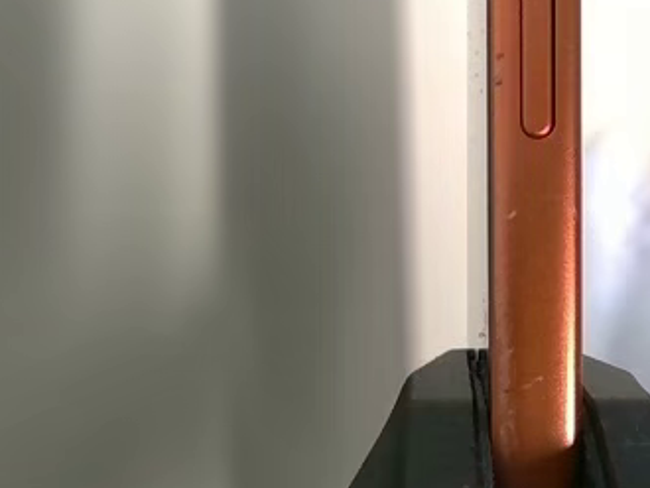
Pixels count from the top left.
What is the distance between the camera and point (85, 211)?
The depth is 11.5 centimeters.
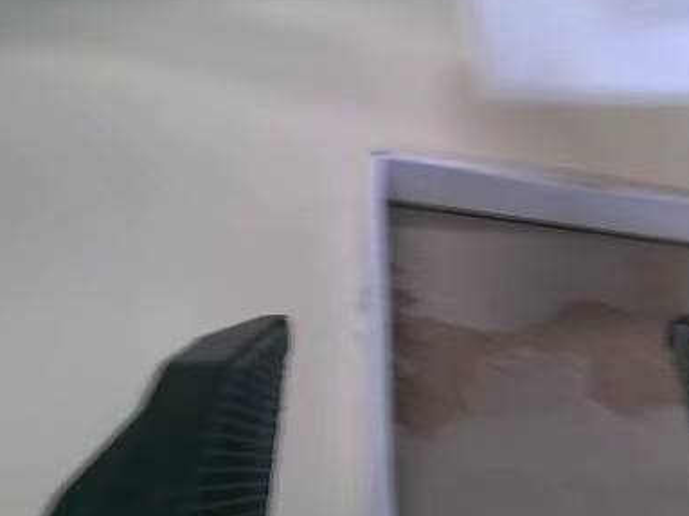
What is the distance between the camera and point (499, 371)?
The depth is 17.2 centimeters.
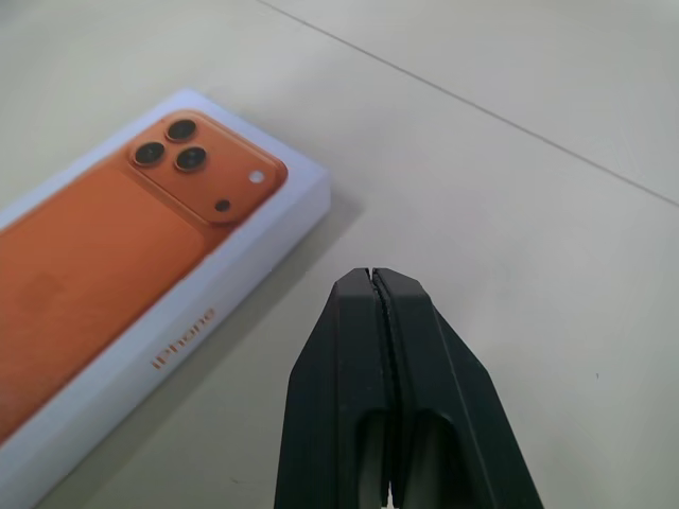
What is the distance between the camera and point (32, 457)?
The depth is 12.5 centimeters.
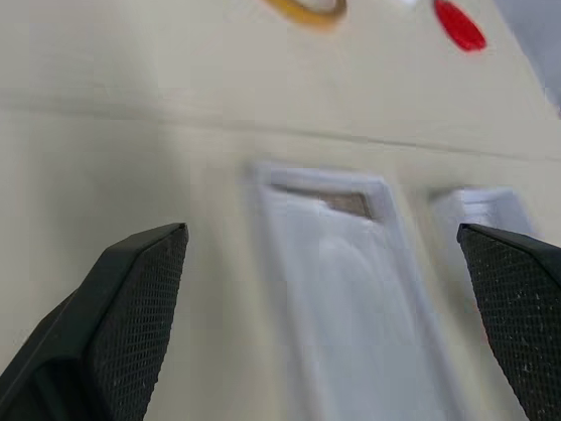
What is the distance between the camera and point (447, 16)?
The depth is 49.8 centimeters.
